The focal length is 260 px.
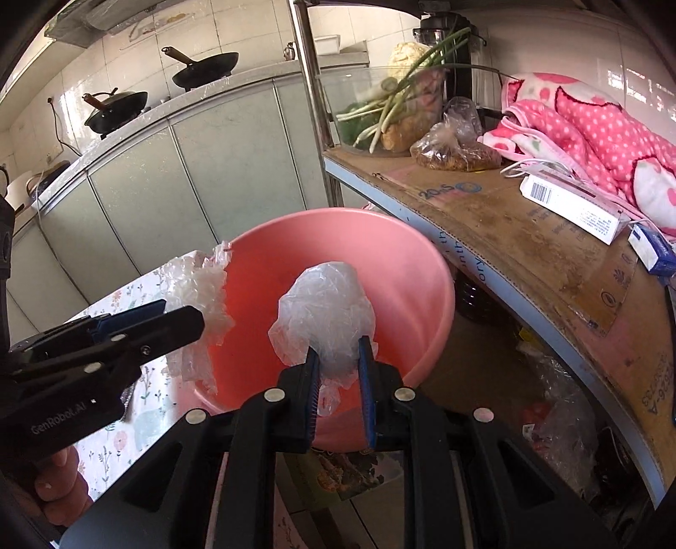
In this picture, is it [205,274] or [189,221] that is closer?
[205,274]

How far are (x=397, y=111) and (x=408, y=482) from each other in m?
0.416

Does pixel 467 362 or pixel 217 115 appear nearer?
pixel 467 362

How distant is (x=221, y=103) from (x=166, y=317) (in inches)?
35.74

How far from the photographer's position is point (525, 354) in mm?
372

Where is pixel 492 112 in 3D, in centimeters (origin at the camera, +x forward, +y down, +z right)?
(41.9, -37.4, 34.5)

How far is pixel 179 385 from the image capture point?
6.84 inches

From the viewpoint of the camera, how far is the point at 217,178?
0.836 meters

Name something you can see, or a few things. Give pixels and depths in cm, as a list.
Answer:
- pink plastic basin (405, 270): 24.7 cm
- balled white plastic bag (325, 304): 12.3 cm
- rack shelf (527, 236): 18.3 cm

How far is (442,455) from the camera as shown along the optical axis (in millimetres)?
50

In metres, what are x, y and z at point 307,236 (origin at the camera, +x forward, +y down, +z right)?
(0.285, -0.047, -0.034)

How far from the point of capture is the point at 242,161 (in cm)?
84.1

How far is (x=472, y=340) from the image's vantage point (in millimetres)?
499

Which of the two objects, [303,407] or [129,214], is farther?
[129,214]

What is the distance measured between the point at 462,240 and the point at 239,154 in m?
0.874

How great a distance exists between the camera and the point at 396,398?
0.074m

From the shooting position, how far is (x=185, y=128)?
67.6cm

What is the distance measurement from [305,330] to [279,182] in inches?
37.18
